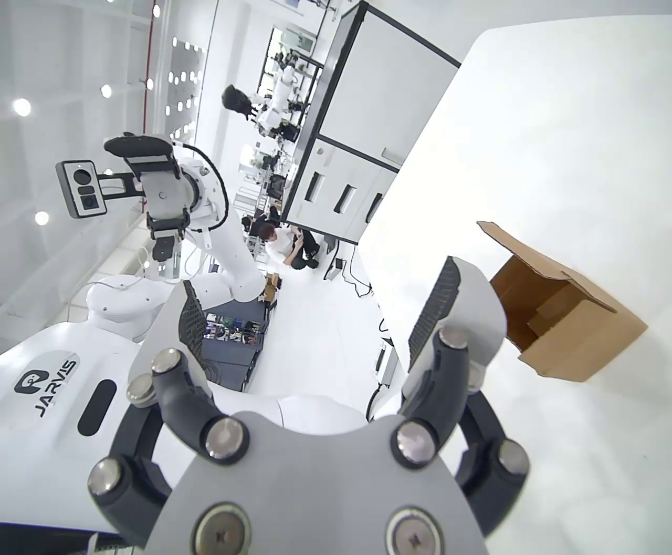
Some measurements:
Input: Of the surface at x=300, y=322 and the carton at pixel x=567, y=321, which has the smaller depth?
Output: the carton at pixel x=567, y=321
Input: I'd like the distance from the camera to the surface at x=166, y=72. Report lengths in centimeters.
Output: roughly 510.7 centimeters
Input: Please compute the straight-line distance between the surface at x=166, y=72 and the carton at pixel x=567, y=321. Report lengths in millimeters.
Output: roughly 7350 millimeters
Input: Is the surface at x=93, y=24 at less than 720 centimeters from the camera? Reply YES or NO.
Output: YES
